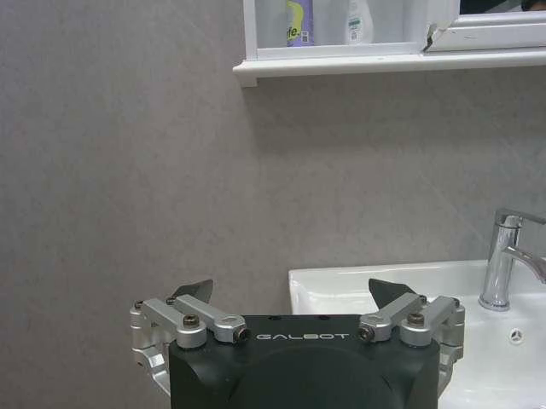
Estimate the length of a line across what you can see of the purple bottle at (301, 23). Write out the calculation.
Physical span ≈ 3.9 cm
Endpoints: (288, 23), (312, 23)
Apparent span = 312 − 288 = 24 px
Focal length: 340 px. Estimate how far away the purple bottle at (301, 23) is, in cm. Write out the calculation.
Depth = focal length × physical span ÷ apparent span = 340 × 3.9 ÷ 24 = 55.2 cm
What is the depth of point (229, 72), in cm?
62.4
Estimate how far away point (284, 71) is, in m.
0.51
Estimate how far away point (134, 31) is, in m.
0.61
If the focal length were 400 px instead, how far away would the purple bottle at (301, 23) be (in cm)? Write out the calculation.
Depth = focal length × physical span ÷ apparent span = 400 × 3.9 ÷ 24 = 65.0 cm
